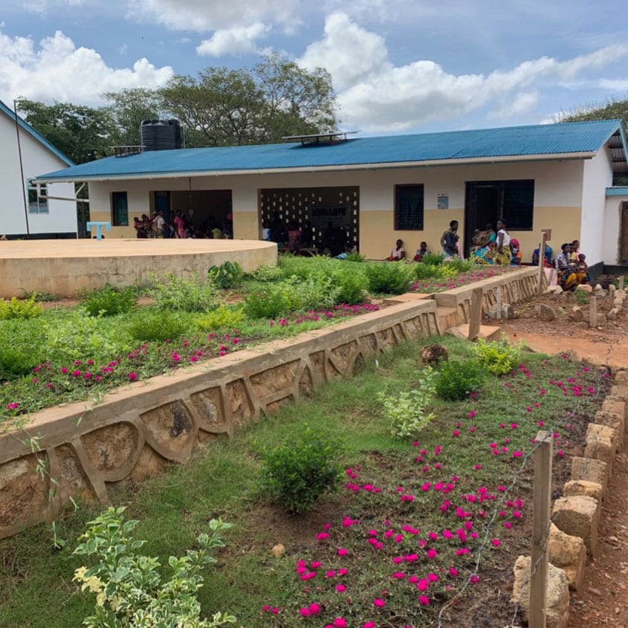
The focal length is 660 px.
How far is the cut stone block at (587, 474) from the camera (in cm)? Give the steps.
Edges: (571, 465), (608, 478)
Physical span ≈ 23.2 cm
Span in pixels = √((608 - 571)² + (478 - 465)²) = 39 px
Depth = focal length × physical span / span in pixels = 660 × 23.2 / 39 = 392.6 cm
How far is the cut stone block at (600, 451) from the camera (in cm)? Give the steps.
Edges: (609, 427), (609, 475)
Physical span ≈ 31.7 cm
Span in pixels = 475 - 427 = 48 px
Depth = focal length × physical span / span in pixels = 660 × 31.7 / 48 = 435.9 cm
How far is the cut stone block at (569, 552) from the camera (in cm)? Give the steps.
Edges: (552, 523), (577, 589)
Physical span ≈ 32.4 cm
Span in pixels = √((577 - 552)² + (589 - 523)²) = 71 px
Depth = focal length × physical span / span in pixels = 660 × 32.4 / 71 = 301.2 cm
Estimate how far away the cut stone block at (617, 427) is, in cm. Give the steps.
Edges: (596, 412), (623, 445)
Physical span ≈ 31.3 cm
Span in pixels = √((623 - 596)² + (445 - 412)²) = 43 px
Depth = focal length × physical span / span in pixels = 660 × 31.3 / 43 = 480.4 cm
